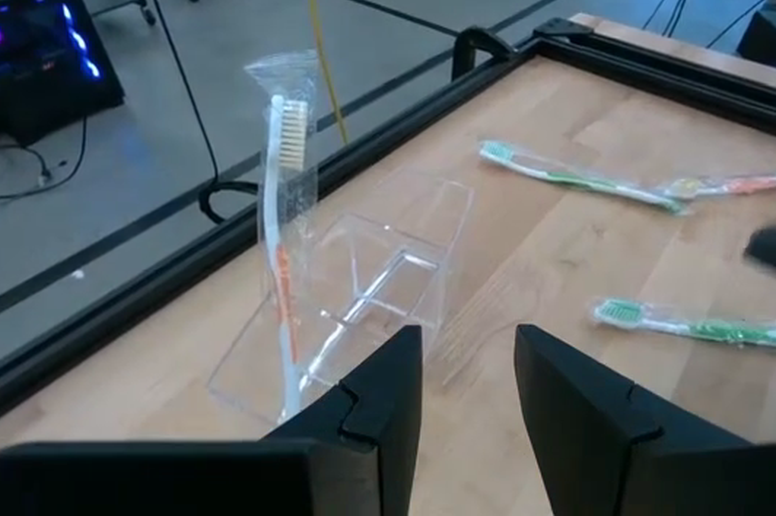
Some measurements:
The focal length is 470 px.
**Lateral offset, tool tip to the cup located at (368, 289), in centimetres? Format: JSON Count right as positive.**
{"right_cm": -5.0}

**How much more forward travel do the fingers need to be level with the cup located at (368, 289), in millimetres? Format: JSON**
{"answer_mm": 214}

